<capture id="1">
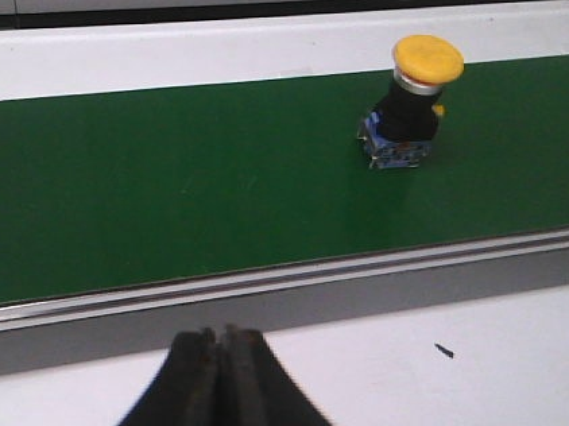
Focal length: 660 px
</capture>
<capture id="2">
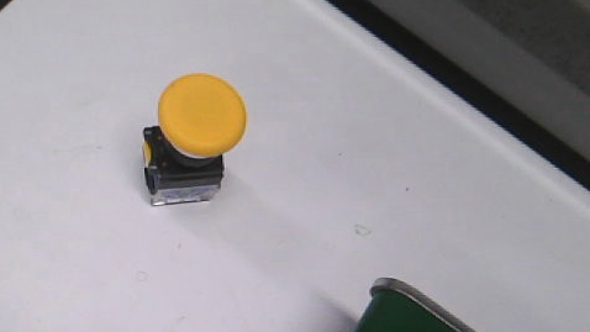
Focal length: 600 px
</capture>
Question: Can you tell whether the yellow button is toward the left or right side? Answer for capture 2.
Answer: left

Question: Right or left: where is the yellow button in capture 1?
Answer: right

